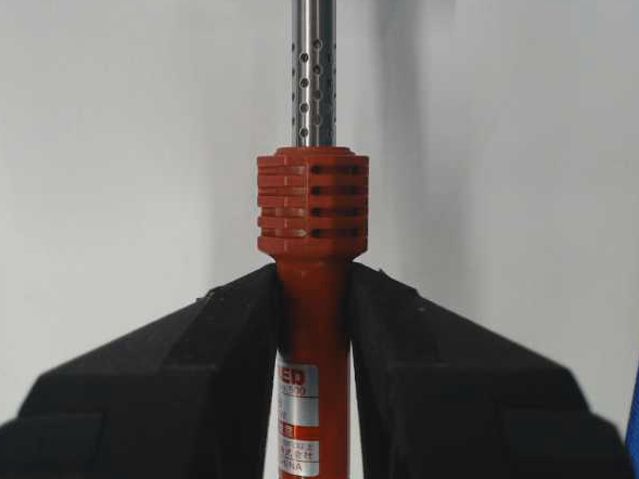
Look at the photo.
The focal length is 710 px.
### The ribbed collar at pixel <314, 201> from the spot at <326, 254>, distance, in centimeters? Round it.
around 1cm

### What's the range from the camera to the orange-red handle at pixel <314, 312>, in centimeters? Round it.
around 15cm

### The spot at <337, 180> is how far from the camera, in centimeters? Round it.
around 15cm

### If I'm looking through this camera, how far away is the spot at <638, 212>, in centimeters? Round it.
around 22cm

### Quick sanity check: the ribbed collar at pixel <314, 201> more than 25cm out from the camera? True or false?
false

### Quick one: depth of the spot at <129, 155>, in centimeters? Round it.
around 20cm

